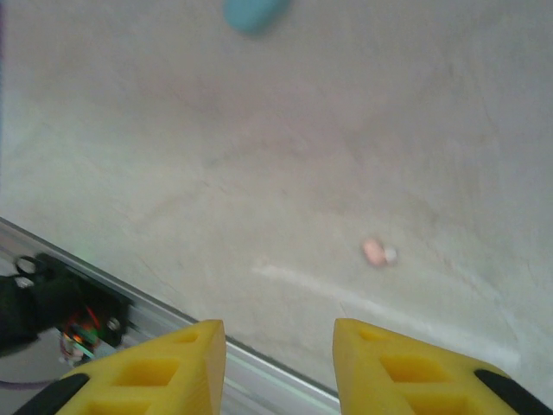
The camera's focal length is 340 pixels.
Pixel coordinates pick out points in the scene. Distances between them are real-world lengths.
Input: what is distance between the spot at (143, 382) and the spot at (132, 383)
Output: 0.003 meters
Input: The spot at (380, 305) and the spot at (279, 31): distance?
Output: 0.254 meters
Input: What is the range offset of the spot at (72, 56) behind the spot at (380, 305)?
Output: 0.160 meters
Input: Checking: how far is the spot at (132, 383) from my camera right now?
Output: 0.069 meters
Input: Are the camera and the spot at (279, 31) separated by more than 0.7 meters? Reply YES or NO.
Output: NO
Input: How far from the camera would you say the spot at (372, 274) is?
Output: 0.281 meters
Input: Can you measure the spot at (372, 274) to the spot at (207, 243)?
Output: 0.171 meters
